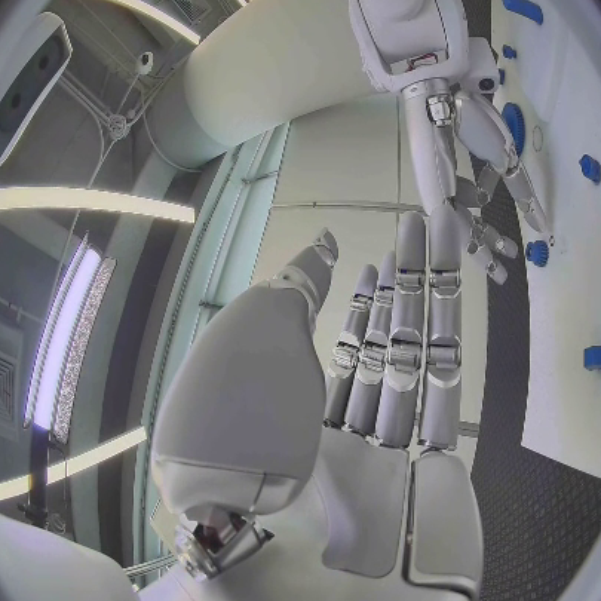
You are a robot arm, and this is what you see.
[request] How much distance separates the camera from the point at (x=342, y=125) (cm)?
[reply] 121.6
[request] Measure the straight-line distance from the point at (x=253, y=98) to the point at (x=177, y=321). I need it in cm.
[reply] 141.6
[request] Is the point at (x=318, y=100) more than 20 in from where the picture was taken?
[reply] yes
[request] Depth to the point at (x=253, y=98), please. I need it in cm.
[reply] 99.5
